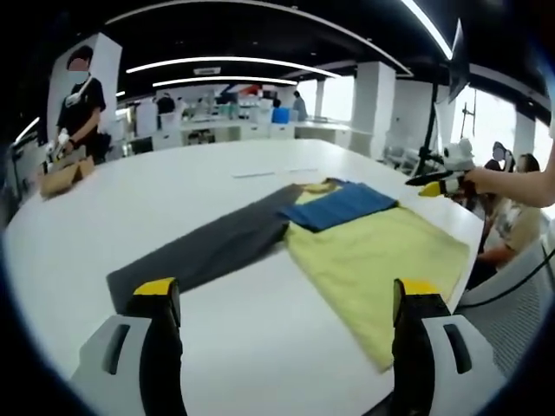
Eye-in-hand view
In this image, the depth of the garment located at (373, 260) is roughly 0.258 metres.
The straight-line distance between the blue sleeve located at (342, 206) and the grey sleeve located at (204, 251) is 0.296 metres.
The white table located at (173, 199) and the garment located at (373, 260) are 0.436 metres apart.
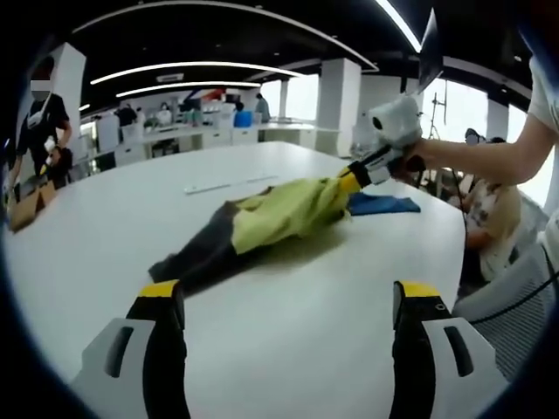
In this image, the depth of the garment located at (261, 223) is roughly 0.266 metres.
The straight-line distance between the spot at pixel (291, 141) and the garment located at (261, 223) is 3.027 metres.
The spot at pixel (308, 140) and the spot at pixel (283, 305) are 3.190 metres apart.
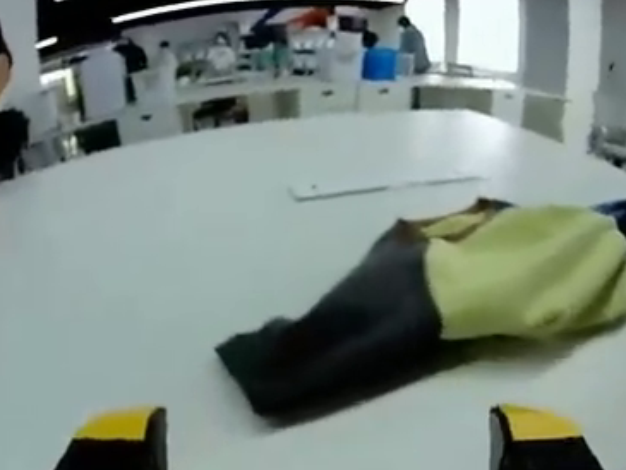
In this image, the depth of the white table located at (105, 301) is roughly 0.306 metres.
The straight-line distance between the thin pale strip located at (379, 184) and the white table located at (105, 301) is 0.376 metres.
The spot at pixel (534, 306) and the spot at pixel (462, 271) are 0.061 metres apart.
